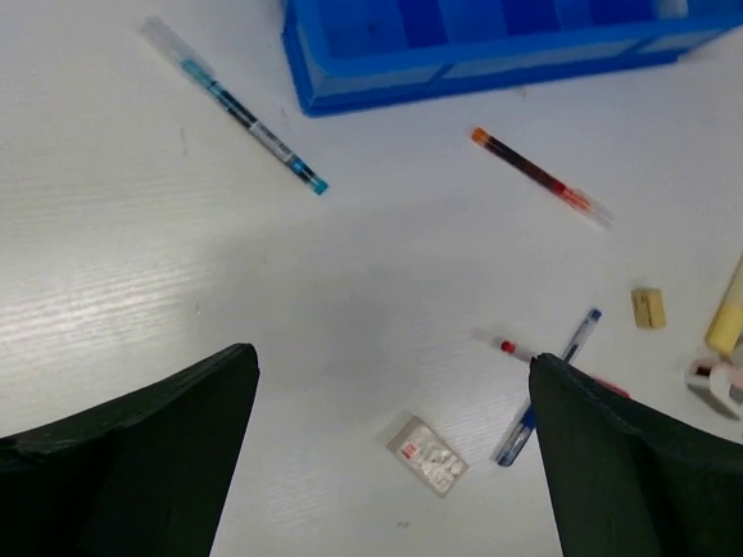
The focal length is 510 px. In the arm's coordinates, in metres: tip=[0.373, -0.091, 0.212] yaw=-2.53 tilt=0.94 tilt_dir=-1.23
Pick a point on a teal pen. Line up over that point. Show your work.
Teal pen: pixel (158, 34)
Going straight down, the gripper lands at: (298, 330)
Error right in the picture ~ -0.086 m
Error up in the picture ~ 0.180 m
Picture right, in the arm's axes = (cos(yaw), sin(yaw)) = (cos(-2.53), sin(-2.53)) = (-0.819, -0.574)
Picture up, in the arm's axes = (-sin(yaw), cos(yaw)) = (0.574, -0.819)
Move = error right * picture right + error up * picture up = -0.086 * (-0.819, -0.574) + 0.180 * (0.574, -0.819) = (0.174, -0.098) m
Target = tip + move = (0.373, -0.091) + (0.174, -0.098) = (0.547, -0.189) m
Distance to move = sqrt(0.174**2 + (-0.098)**2) = 0.200 m
Lined up to begin with (within 0.02 m)? 0.200 >= 0.02, so no
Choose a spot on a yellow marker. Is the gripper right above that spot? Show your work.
Yellow marker: pixel (732, 316)
Going straight down, the gripper lands at: (298, 330)
Error right in the picture ~ 0.388 m
Error up in the picture ~ 0.011 m
Picture right, in the arm's axes = (cos(yaw), sin(yaw)) = (cos(-2.53), sin(-2.53)) = (-0.819, -0.574)
Picture up, in the arm's axes = (-sin(yaw), cos(yaw)) = (0.574, -0.819)
Move = error right * picture right + error up * picture up = 0.388 * (-0.819, -0.574) + 0.011 * (0.574, -0.819) = (-0.311, -0.232) m
Target = tip + move = (0.373, -0.091) + (-0.311, -0.232) = (0.062, -0.323) m
Distance to move = sqrt((-0.311)**2 + (-0.232)**2) = 0.388 m
Lined up (within 0.02 m)? 0.388 >= 0.02, so no
